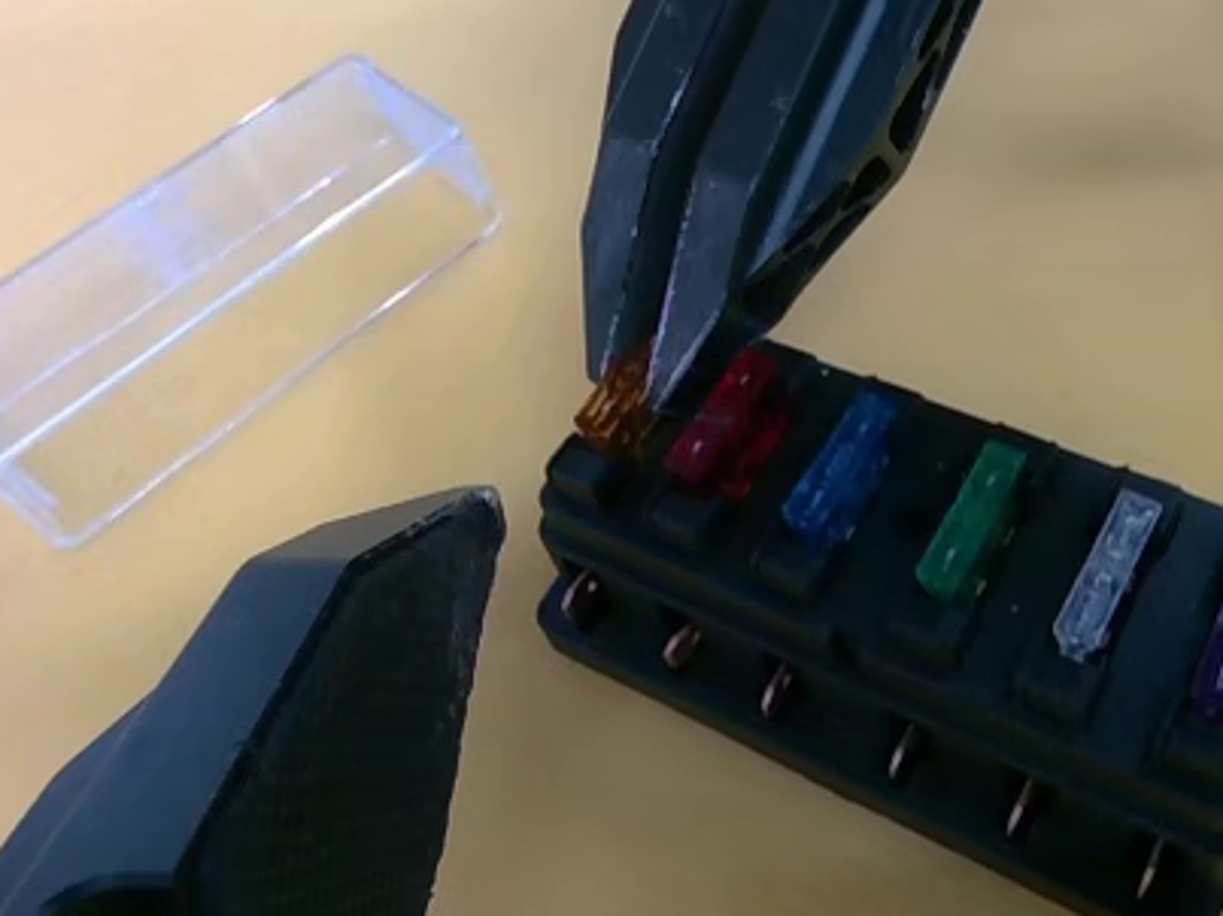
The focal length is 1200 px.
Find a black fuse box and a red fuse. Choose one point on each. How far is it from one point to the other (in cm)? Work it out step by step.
Black fuse box: pixel (1078, 777), depth ≈ 14.1 cm
Red fuse: pixel (735, 432), depth ≈ 16.0 cm
Difference in the image plane ≈ 5.8 cm
Depth difference = 16.0 - 14.1 = 1.9 cm
Straight-line distance = sqrt(difference in the image plane^2 + depth difference^2) = sqrt(5.8^2 + 1.9^2) = 6.1 cm
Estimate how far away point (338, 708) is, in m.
0.07
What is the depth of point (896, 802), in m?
0.15
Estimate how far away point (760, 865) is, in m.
0.15
